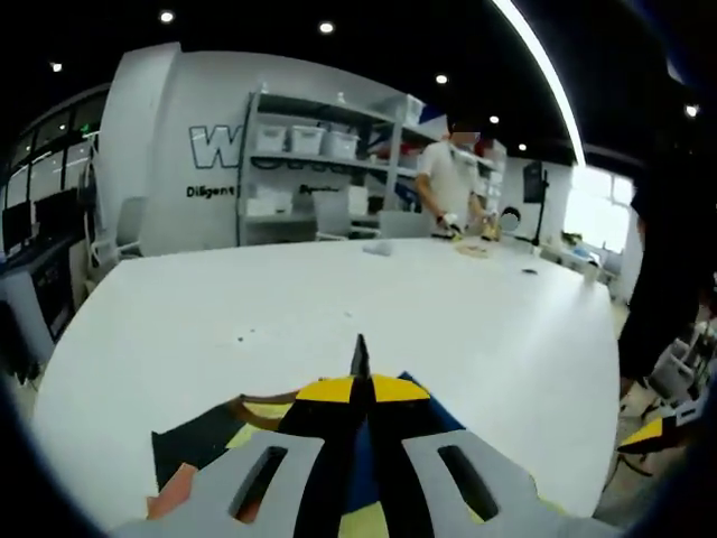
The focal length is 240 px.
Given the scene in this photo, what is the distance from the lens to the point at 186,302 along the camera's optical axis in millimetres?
428

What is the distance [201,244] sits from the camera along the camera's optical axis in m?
2.069

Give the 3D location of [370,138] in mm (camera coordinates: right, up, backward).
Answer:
(88, 1683, -2770)

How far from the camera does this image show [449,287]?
0.709 m

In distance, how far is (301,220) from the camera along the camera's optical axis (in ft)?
6.700

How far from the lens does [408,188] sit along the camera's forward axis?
3.326 m

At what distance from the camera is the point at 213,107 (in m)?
1.631

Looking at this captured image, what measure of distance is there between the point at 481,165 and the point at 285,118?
3.342 meters

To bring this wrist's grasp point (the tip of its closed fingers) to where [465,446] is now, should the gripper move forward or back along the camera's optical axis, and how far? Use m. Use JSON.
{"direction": "back", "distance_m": 0.078}

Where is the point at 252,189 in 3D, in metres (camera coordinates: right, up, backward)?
(-1.008, 0.711, -1.919)

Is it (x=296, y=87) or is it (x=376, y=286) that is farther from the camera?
(x=296, y=87)

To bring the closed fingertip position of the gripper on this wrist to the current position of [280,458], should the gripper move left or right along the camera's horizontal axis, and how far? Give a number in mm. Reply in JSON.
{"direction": "left", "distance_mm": 21}

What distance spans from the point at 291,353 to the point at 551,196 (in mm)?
5892

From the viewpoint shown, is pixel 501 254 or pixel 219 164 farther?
pixel 219 164

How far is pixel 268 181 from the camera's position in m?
2.302

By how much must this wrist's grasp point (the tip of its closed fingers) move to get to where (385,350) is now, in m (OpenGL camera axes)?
(0.041, -0.092, -0.271)

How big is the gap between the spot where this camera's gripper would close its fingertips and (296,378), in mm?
231

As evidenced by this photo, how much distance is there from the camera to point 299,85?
2.041m

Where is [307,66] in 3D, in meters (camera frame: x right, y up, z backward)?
(-0.651, 2.343, -1.973)

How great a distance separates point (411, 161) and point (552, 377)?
284.4cm

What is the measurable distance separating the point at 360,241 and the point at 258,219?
1.097m

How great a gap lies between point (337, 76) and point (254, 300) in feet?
9.788

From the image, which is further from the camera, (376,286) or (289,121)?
(289,121)

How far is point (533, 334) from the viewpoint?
0.461 meters

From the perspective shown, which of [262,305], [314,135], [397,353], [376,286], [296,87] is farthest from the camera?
[296,87]

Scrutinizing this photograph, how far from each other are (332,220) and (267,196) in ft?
2.148

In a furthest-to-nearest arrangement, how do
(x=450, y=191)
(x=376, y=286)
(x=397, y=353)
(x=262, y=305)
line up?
(x=450, y=191) → (x=376, y=286) → (x=262, y=305) → (x=397, y=353)
